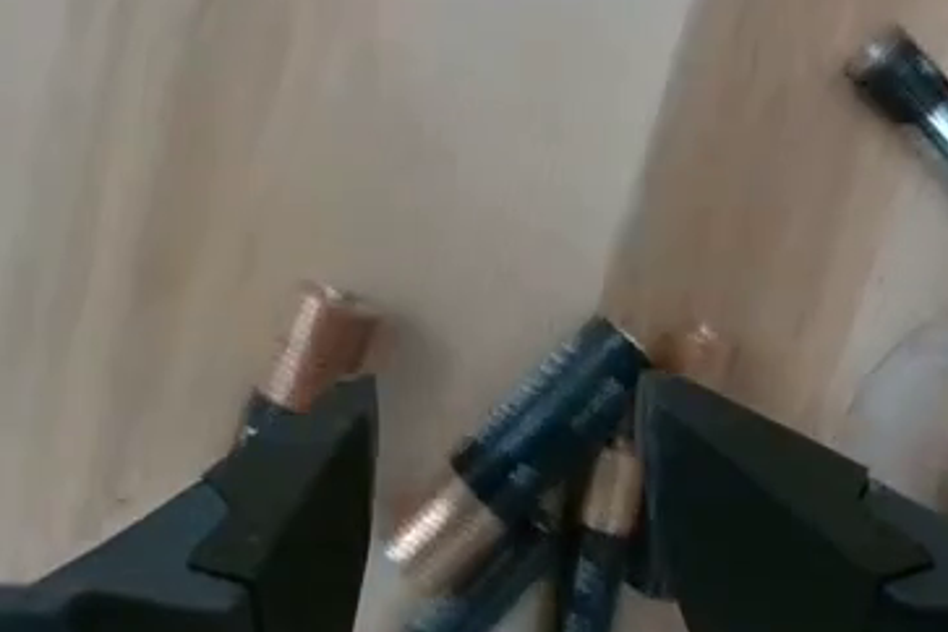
Question: With the dark battery at <588, 583> as the fixed target, is the copper-tipped battery at <554, 419> moved down or up in the image?
Answer: down

Question: Is the copper-tipped battery at <554, 419> wider than what fits between fingers that open to 30 millimetres?
Answer: Nope

